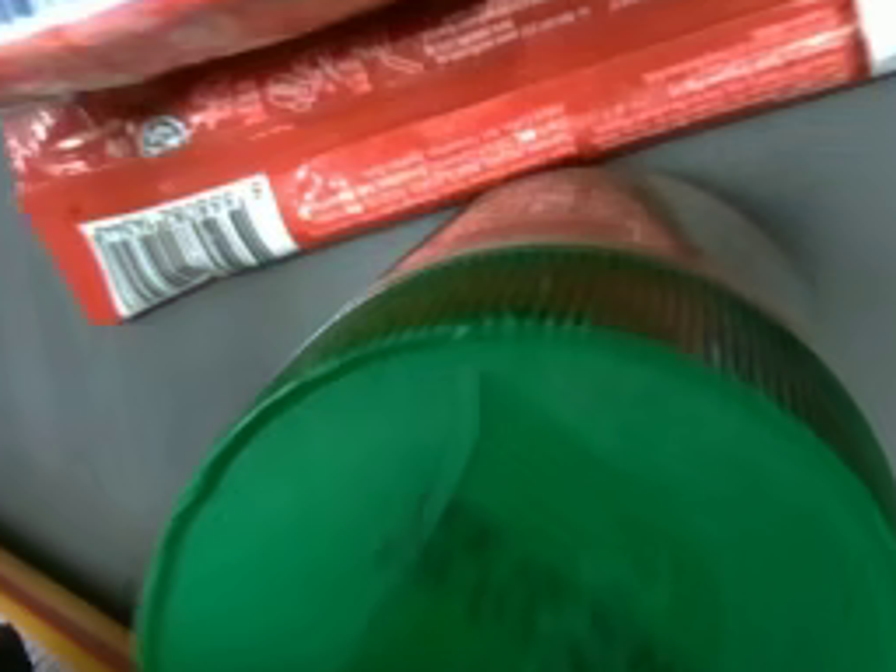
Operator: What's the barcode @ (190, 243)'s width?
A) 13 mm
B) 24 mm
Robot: A
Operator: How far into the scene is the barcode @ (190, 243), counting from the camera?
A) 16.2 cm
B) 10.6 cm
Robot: A
